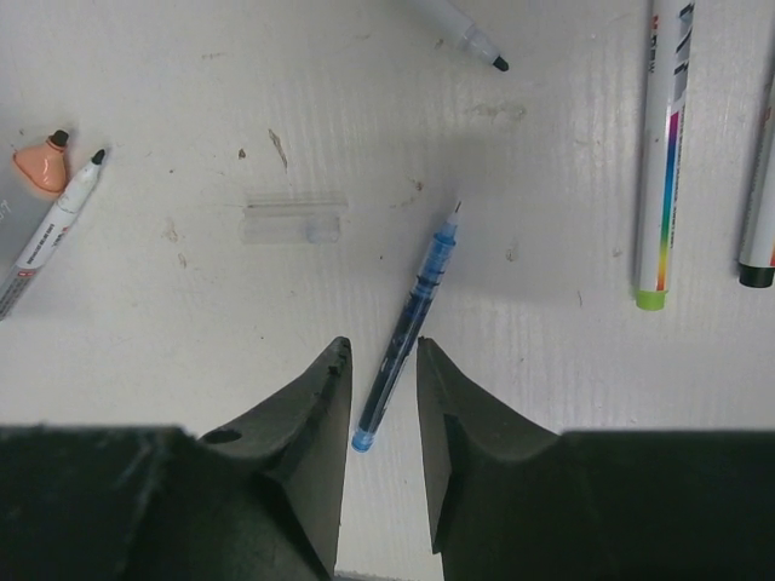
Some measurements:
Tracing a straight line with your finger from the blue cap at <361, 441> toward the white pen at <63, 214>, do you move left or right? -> left
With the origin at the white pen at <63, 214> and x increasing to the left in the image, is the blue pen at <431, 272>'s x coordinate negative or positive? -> negative
